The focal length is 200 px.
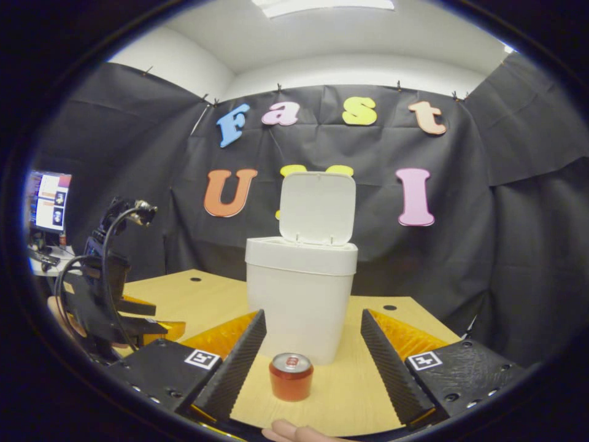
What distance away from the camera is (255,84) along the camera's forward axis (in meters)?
1.148

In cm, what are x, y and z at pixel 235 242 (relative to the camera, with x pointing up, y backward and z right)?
(-11.7, -94.5, -29.8)

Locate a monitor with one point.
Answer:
(48, 201)

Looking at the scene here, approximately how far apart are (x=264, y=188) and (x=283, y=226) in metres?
0.504

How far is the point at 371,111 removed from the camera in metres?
0.861

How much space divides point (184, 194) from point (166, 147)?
390 millimetres

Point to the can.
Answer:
(291, 376)

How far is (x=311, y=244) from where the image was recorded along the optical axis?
498mm

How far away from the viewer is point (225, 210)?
98.7 cm

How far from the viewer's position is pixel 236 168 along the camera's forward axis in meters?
1.030

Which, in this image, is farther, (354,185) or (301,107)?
(301,107)

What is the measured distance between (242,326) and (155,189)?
1.219 meters

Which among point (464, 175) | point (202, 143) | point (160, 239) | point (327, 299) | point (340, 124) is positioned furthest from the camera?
point (202, 143)

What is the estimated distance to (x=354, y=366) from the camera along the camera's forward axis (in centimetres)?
30.2

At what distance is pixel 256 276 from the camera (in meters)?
0.328

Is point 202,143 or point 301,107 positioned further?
point 202,143

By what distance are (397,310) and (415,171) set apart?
68.6 centimetres

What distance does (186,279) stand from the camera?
811 millimetres

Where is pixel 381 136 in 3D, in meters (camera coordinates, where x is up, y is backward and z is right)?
(0.493, -0.834, 0.428)
